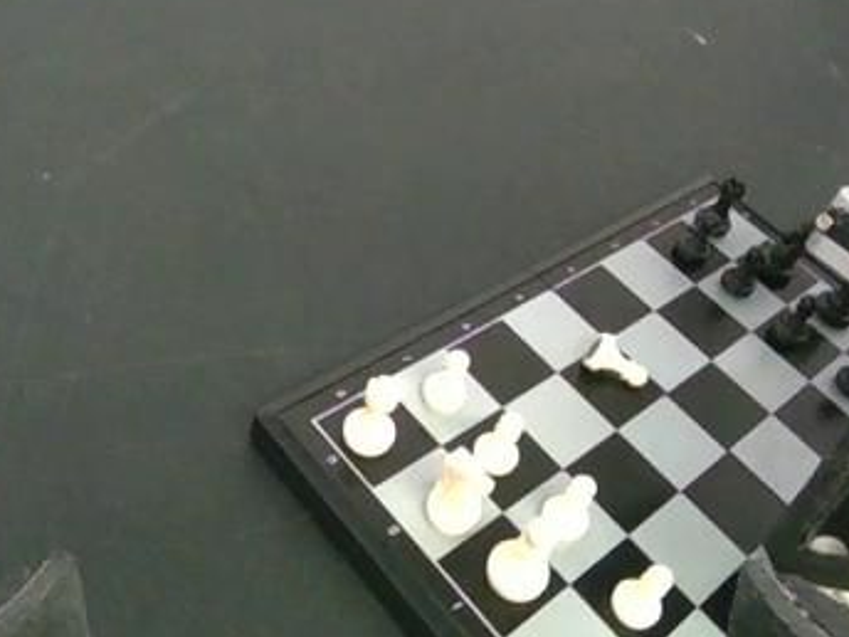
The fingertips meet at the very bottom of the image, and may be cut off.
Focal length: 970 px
Left or right: which way must the jaws travel to line up with the white pawn at (366, 430)?
left
Left or right: which way must the jaws travel to line up with the board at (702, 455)?
right
How much more must the gripper move forward for its fingers to be level with the white pawn at (366, 430)? Report lengths in m. Number only.
0.203
How much farther forward along the gripper's pointing direction is the board than the fingertips? Report lengths in m. Number only.
0.229
